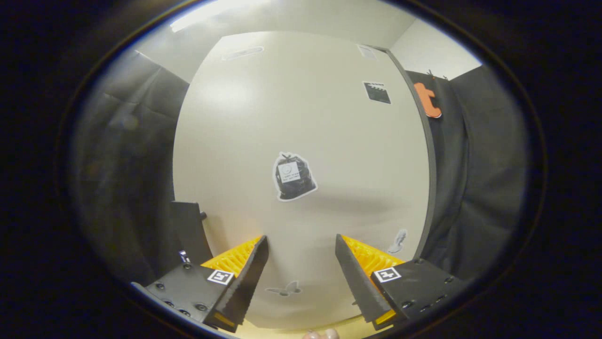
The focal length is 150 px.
The estimated width of the tied black bag at x=295, y=181 is 3.4 cm.
